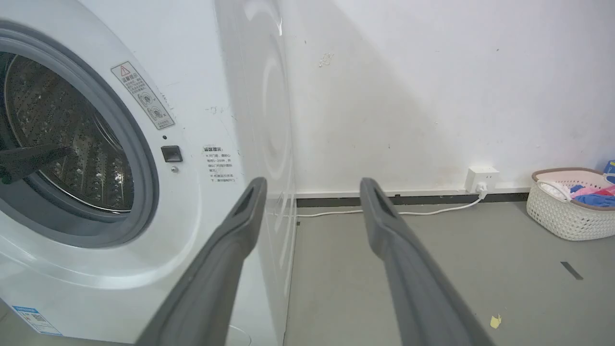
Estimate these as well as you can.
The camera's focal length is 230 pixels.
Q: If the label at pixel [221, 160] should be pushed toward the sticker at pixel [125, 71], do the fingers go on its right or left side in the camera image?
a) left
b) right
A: b) right
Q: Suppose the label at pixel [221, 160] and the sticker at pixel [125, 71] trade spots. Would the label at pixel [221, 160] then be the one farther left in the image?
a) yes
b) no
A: a) yes
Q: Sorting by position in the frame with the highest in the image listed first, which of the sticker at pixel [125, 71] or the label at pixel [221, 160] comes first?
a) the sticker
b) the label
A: a) the sticker
